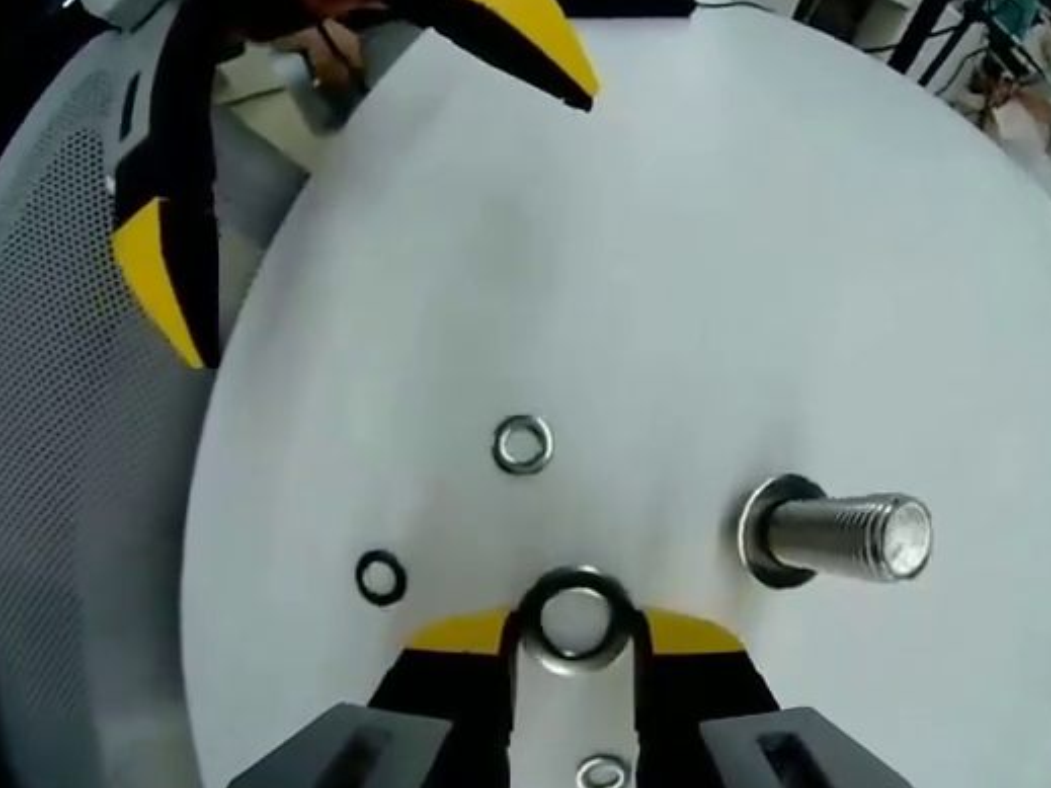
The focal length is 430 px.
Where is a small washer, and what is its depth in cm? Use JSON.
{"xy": [523, 424], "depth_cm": 13.8}
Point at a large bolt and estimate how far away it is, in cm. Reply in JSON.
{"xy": [796, 531], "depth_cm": 9.8}
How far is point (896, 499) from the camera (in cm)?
6.8
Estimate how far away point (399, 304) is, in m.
0.148
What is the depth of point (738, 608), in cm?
12.5
